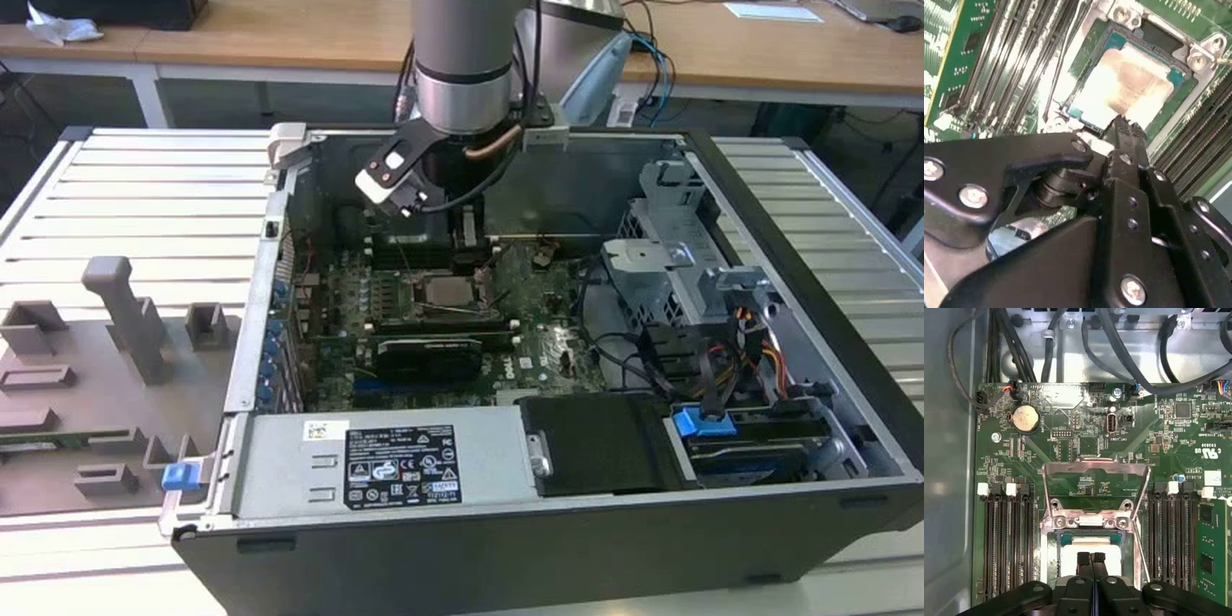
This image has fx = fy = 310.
[request] Please verify whether the lens is less than 9 in from the cpu located at 1127,87. (yes/no)
[reply] yes
[request] From the camera's point of view, how much farther is pixel 955,100 than pixel 1091,151? Use a full sentence.
[reply] In this image, pixel 955,100 is behind pixel 1091,151 by roughly 2.3 in.
[request] Work out how far pixel 926,91 is from the camera's viewpoint. Use a full sentence.
[reply] Pixel 926,91 sits 7.4 in from the camera.
[request] Pixel 935,256 is it farther from camera than pixel 1014,51? (yes/no)
[reply] no
[request] what is distance of pixel 1164,13 to the camera
Use a full sentence.
[reply] The range from the camera to pixel 1164,13 is 6.0 in.
[request] What is the distance between pixel 1091,151 and pixel 1164,13, measured point to point? Use a full sentence.
[reply] The distance separating pixel 1091,151 and pixel 1164,13 is roughly 3.4 in.
